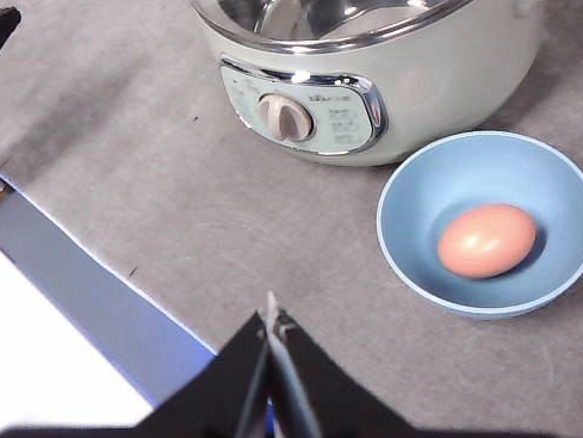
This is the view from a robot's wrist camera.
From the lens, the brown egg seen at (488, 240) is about 33.0 centimeters away.
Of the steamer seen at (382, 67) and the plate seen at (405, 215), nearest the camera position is the steamer.
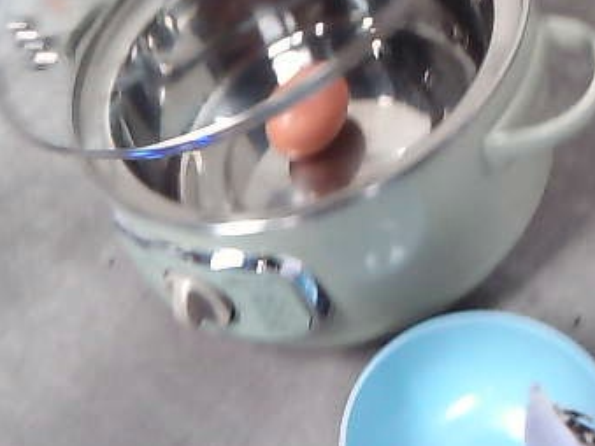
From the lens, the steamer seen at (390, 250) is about 35.1 centimeters away.
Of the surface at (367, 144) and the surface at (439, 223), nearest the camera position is the surface at (439, 223).
